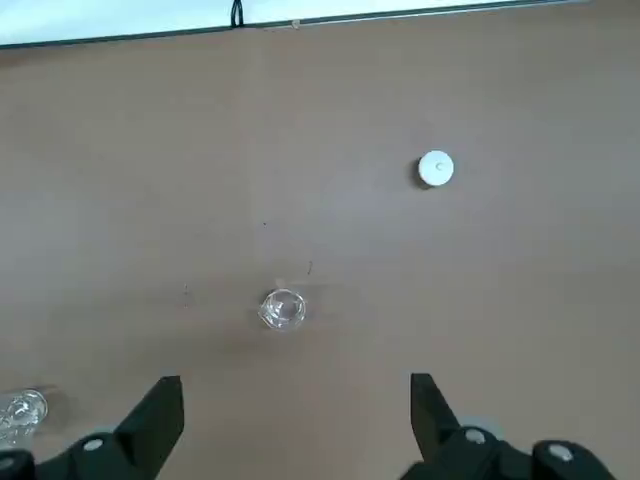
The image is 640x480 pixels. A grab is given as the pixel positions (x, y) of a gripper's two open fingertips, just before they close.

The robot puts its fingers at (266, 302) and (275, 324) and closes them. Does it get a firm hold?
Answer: No

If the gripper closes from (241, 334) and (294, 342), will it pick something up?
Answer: No

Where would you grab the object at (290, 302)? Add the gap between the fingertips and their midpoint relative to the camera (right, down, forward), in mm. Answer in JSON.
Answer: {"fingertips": [[259, 296], [309, 318]], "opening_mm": 84, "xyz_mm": [-56, 101, 598]}

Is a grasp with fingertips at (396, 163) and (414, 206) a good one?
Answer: No

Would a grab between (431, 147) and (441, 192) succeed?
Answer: Yes

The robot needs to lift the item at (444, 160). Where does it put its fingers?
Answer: [[420, 150], [442, 190]]

